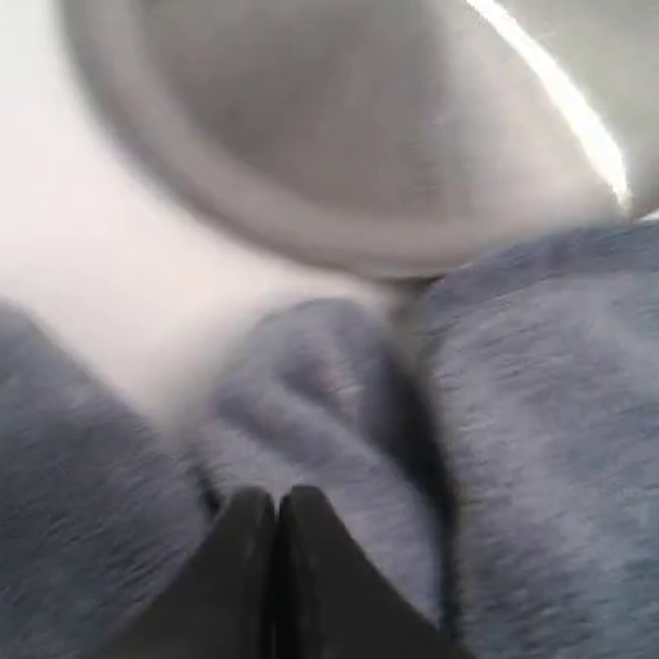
How far are you from the plate near 398,115? Measure from the fingertips. Use cm. Round it. Digits only.
20
